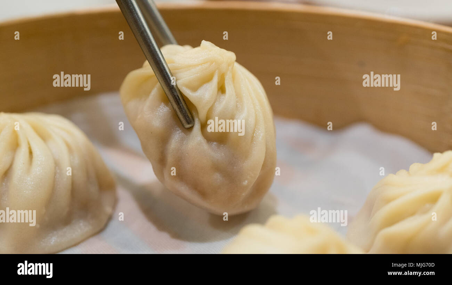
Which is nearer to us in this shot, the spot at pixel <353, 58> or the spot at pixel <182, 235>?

For the spot at pixel <353, 58> versus the spot at pixel <182, 235>, closer to the camera is the spot at pixel <182, 235>.

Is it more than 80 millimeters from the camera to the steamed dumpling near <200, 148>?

Yes

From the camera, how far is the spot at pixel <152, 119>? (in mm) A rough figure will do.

The spot at pixel <152, 119> has a depth from the camera of 176 millimeters.

